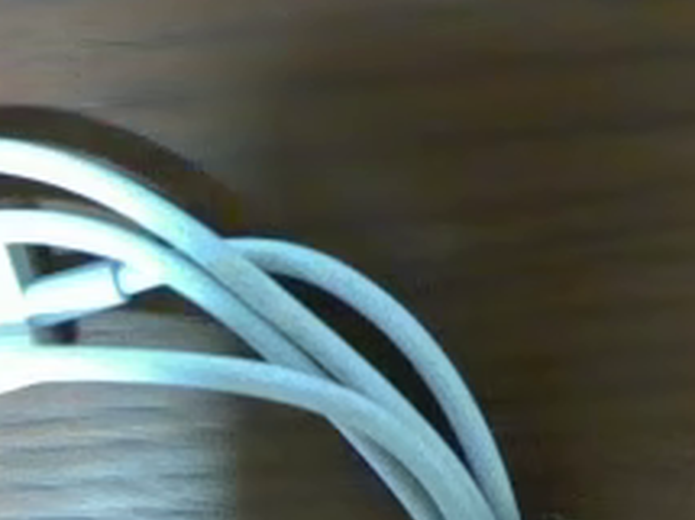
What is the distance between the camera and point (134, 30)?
3.91 inches

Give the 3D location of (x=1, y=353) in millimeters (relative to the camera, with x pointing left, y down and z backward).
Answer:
(32, 9, -102)

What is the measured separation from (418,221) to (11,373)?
0.133ft

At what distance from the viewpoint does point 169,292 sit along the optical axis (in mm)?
101

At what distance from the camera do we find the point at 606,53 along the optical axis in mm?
93

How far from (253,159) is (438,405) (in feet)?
0.093

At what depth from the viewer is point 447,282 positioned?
0.319 feet

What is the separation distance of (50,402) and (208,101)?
1.28 inches

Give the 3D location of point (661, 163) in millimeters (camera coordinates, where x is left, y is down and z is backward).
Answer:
(-29, -9, -93)

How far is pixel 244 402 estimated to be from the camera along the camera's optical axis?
0.101 metres

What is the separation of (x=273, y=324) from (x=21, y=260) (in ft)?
0.079

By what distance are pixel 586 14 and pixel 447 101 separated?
0.048ft

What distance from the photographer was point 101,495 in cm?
10.4

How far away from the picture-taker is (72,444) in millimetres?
104

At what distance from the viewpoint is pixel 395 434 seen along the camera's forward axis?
9.5cm

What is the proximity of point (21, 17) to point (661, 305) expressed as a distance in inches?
2.53

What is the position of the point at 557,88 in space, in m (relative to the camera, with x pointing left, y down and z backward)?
(-0.019, -0.016, -0.094)

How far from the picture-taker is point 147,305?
10.1 centimetres
